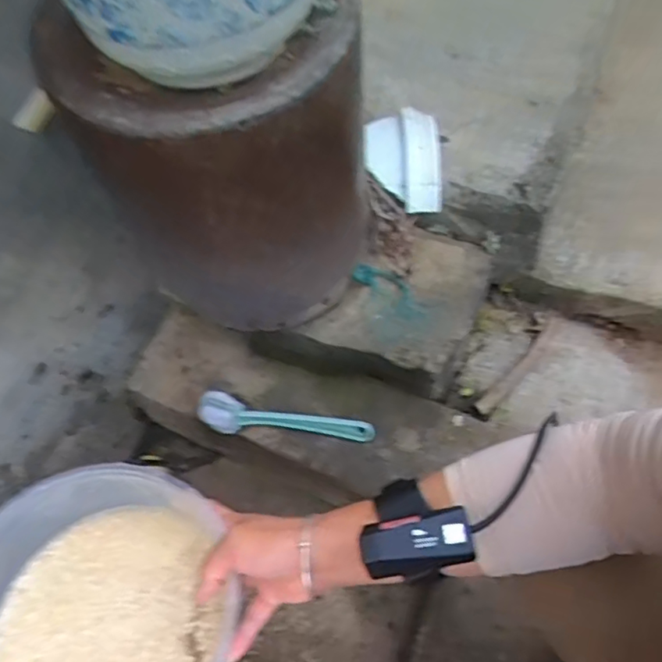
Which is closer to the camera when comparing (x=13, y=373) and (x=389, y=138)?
(x=13, y=373)

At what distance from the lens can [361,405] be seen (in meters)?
0.74

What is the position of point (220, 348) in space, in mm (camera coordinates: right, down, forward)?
(-148, 24, 771)

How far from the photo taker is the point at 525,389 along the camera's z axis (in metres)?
0.76

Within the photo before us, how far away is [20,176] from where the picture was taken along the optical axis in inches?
21.06

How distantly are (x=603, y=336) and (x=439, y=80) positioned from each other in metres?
0.43

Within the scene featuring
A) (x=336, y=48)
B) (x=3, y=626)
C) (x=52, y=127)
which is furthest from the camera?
(x=52, y=127)

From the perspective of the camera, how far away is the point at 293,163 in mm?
448

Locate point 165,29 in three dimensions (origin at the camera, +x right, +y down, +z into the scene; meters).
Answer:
(-0.101, -0.184, 0.350)

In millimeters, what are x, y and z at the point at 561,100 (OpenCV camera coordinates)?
(310, -310, 772)

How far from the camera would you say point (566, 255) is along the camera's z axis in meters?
0.80

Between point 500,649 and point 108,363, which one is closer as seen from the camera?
point 500,649

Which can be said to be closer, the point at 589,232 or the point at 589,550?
the point at 589,550

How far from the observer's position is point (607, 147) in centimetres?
90.9

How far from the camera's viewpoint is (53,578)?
486 millimetres

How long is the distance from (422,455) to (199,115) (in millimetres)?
455

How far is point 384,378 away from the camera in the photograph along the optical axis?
72.1 centimetres

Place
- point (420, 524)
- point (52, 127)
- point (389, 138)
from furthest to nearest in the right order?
point (389, 138) > point (52, 127) > point (420, 524)

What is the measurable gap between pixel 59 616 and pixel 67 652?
2.9cm

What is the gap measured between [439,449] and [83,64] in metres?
0.52

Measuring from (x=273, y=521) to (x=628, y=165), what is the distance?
85.4 centimetres

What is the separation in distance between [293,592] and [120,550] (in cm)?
17.4

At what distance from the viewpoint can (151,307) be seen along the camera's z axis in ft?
2.50
